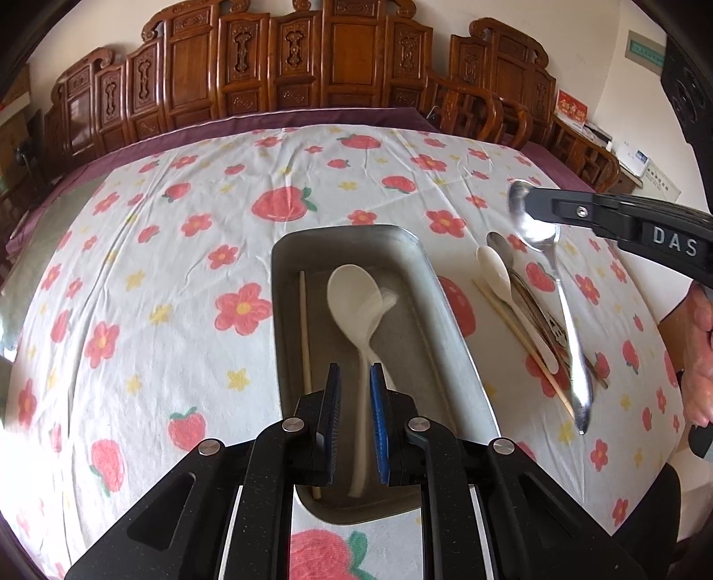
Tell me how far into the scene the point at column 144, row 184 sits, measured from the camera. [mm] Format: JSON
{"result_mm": 353}

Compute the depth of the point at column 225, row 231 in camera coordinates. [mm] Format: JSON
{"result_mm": 287}

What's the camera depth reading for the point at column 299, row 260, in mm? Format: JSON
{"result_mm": 234}

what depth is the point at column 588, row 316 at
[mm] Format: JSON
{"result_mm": 266}

